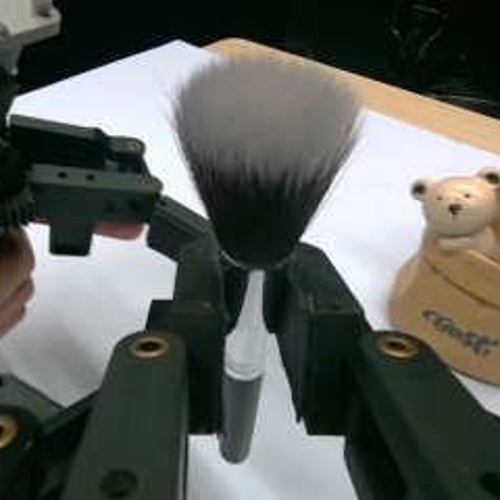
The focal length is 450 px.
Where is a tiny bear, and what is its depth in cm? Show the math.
Pixel: (459, 201)
Edges: (450, 251), (457, 179)
Size in pixels = √((457 - 450)² + (251 - 179)²) = 72 px
True size ≈ 3.1 cm
Distance from the camera = focal length · true size / size in pixels = 450 · 3.1 / 72 = 19.4 cm
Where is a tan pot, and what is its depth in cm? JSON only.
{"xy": [496, 307], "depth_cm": 19.3}
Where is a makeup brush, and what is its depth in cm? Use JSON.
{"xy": [267, 111], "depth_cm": 6.5}
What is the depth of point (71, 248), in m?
0.187
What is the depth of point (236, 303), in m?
0.090
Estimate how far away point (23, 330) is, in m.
0.275
